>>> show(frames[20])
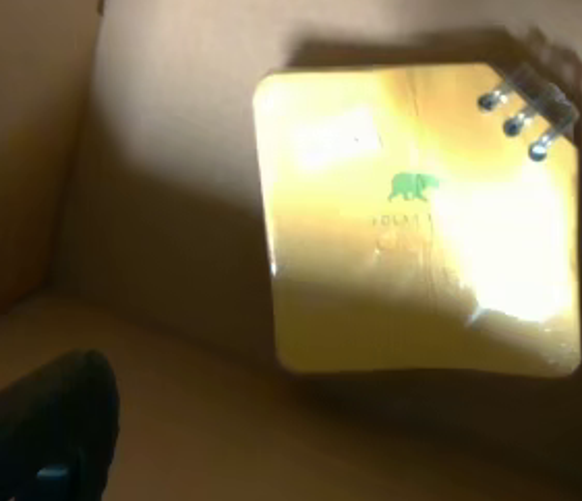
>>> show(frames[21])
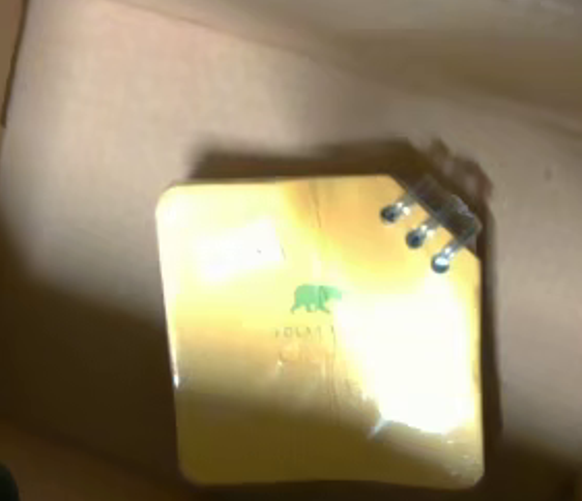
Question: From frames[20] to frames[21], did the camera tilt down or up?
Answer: up

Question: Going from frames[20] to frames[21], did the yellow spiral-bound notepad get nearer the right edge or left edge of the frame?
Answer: left edge

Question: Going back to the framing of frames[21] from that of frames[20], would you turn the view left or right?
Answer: right

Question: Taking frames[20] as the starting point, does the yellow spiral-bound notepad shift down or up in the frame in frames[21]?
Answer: down

